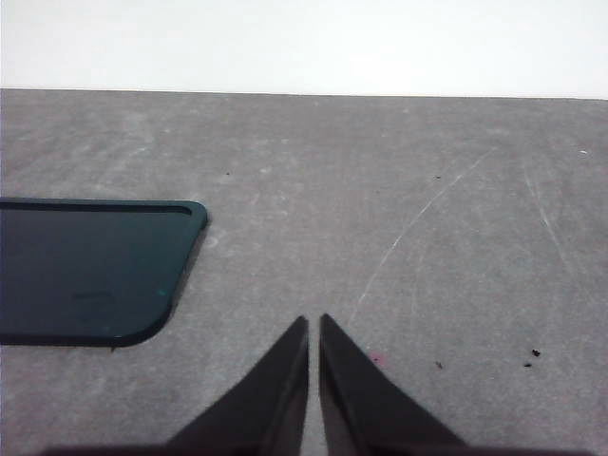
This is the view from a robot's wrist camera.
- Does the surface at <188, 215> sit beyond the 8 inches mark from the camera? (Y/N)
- Y
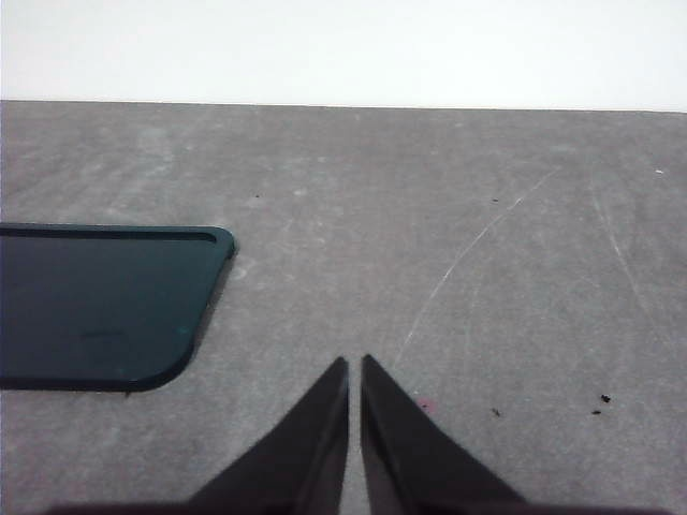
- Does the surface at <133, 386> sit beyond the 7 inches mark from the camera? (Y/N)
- Y
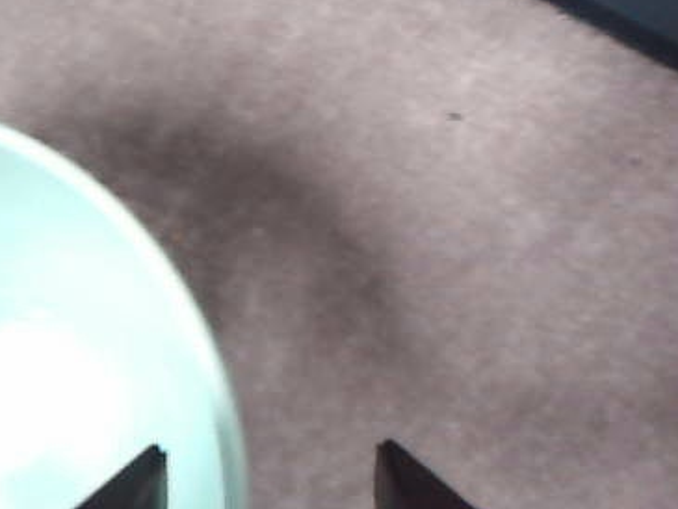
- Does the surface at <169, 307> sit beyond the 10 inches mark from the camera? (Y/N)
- N
